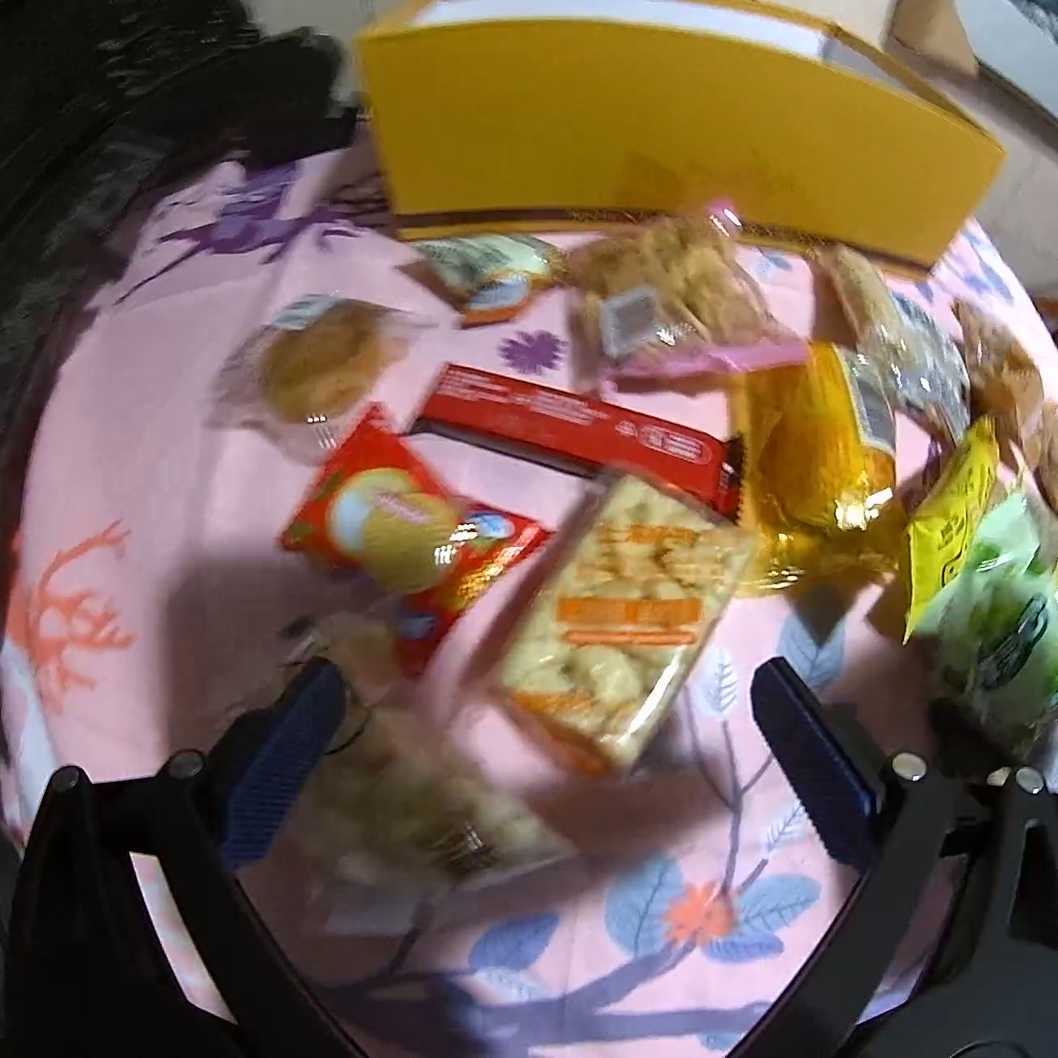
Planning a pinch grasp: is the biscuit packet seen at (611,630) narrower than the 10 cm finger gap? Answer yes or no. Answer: yes
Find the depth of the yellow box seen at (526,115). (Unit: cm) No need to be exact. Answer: 16 cm
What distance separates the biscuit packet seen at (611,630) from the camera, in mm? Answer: 131 mm
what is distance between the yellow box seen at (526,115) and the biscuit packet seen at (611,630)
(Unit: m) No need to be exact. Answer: 0.21 m
